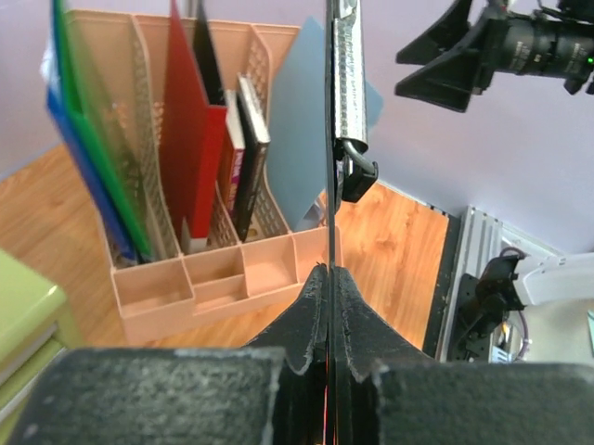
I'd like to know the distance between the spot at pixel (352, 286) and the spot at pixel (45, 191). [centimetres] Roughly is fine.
68 centimetres.
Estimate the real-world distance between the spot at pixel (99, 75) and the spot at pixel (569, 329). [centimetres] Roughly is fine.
91 centimetres.
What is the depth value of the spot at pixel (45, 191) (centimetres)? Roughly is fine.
66 centimetres.
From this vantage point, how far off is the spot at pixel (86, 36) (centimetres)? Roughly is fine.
53 centimetres.
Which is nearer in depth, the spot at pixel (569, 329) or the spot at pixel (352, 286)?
The spot at pixel (352, 286).
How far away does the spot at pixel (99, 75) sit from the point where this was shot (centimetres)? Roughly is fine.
56 centimetres.
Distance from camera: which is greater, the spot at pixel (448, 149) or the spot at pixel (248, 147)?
The spot at pixel (448, 149).
